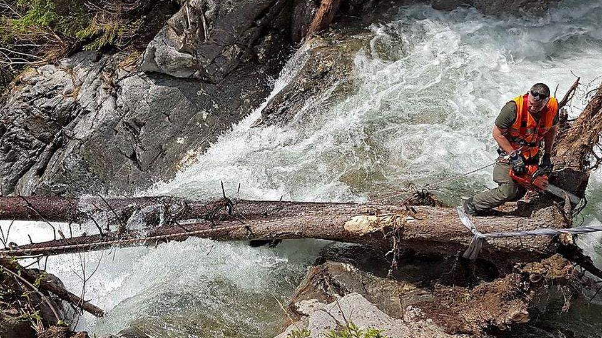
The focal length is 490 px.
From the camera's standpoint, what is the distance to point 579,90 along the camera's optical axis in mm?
7207

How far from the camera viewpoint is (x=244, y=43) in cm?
866

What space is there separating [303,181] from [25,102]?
19.2 ft

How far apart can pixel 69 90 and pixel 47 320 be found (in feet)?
18.4

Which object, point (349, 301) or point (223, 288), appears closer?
point (349, 301)

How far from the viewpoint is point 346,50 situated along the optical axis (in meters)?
8.75

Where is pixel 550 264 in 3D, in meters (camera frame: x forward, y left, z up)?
(4.61, -2.33, -0.90)

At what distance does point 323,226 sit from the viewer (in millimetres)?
5161

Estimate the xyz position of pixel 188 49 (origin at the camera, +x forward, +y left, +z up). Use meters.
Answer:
(8.47, 1.95, 2.07)

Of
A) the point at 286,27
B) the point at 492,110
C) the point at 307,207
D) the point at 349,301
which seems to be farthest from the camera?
the point at 286,27

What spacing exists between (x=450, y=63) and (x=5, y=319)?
24.5 feet

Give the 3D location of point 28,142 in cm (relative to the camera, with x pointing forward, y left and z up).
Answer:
(933, 522, 51)

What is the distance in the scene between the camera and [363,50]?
28.7 feet

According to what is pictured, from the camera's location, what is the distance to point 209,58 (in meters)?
8.63

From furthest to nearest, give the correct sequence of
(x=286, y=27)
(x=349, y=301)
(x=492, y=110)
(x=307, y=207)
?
(x=286, y=27)
(x=492, y=110)
(x=307, y=207)
(x=349, y=301)

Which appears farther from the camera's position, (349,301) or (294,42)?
(294,42)

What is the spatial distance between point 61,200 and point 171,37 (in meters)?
3.74

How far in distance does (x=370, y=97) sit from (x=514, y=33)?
3.33m

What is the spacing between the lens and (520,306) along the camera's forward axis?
4587 mm

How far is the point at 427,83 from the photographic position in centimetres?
821

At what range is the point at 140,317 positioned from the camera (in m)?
5.26

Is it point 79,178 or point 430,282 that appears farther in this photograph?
point 79,178

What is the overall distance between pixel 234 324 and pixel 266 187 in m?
2.43
